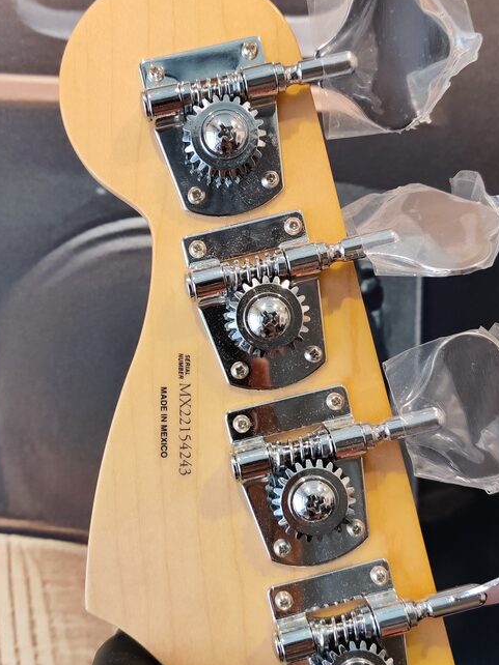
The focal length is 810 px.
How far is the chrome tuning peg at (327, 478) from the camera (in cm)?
20.2
